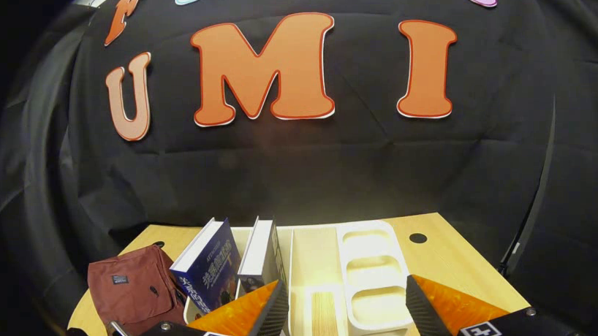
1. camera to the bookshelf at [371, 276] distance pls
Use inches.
12.3 in
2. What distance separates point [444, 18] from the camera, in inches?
16.4 in
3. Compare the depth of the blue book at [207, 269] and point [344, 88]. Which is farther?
point [344, 88]
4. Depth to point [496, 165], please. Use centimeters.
57.4 cm
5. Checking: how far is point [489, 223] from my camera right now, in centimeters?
67.1 cm
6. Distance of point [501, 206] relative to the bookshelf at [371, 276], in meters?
0.731 m
